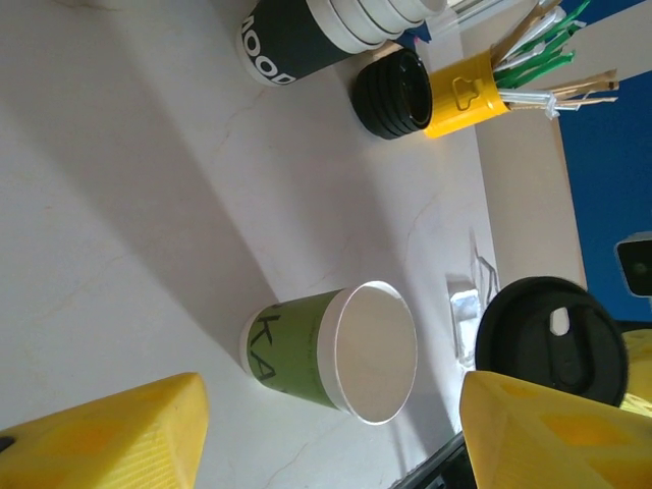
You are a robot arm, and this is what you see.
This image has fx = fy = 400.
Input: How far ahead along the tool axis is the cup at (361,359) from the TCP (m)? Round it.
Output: The gripper's remaining advance to be level with the cup at (361,359) is 0.16 m.
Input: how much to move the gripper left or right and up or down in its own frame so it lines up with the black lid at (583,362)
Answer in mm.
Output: In the gripper frame, pointing the fingers straight at the black lid at (583,362) calls for a shift of 131 mm to the right and 73 mm down.
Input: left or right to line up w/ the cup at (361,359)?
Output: Relative to the gripper, the cup at (361,359) is on the right.
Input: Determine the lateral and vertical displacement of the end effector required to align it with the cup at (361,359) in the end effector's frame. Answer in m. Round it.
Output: The sideways and vertical offset from the gripper's axis to the cup at (361,359) is 0.02 m to the right and 0.13 m down.
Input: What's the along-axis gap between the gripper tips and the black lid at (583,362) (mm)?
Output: Counting only the direction the gripper points, the black lid at (583,362) is ahead of the jaw tips by 91 mm.
